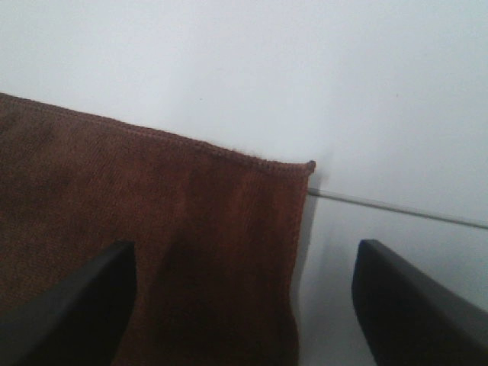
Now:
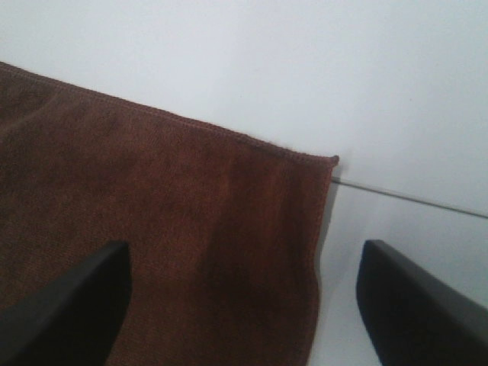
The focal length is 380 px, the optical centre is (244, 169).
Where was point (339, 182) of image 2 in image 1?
[318, 195]
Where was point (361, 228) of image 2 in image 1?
[347, 250]
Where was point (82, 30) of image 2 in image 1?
[19, 33]
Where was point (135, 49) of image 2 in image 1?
[78, 52]
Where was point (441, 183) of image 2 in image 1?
[440, 191]
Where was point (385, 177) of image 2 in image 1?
[372, 186]
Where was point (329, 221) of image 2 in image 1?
[308, 243]
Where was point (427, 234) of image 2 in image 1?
[427, 254]
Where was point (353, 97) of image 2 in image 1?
[330, 96]
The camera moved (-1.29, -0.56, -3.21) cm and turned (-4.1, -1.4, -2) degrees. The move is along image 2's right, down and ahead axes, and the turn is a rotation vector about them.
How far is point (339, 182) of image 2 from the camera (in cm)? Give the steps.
In image 1: (318, 195)
Lens distortion: small
With the camera's turn undone = (318, 195) rotated by (4.1, 1.4, 2) degrees = (327, 171)
Shift in x = 327 − 339 = -12 px
Pixels from centre = 327 − 244 = 83 px
Depth = (focal length × move right − pixels from centre × move ahead) / shift = (380 × (-1.29) − 83 × (-3.21)) / (-12) = (-490.2 − (-266.43)) / (-12) = -223.77 / (-12) = 18.6 cm
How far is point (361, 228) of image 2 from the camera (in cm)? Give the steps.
In image 1: (347, 250)
Lens distortion: small
With the camera's turn undone = (347, 250) rotated by (4.1, 1.4, 2) degrees = (353, 226)
Shift in x = 353 − 361 = -8 px, too small to triangulate
Depth by eye ≈ 17.3 cm
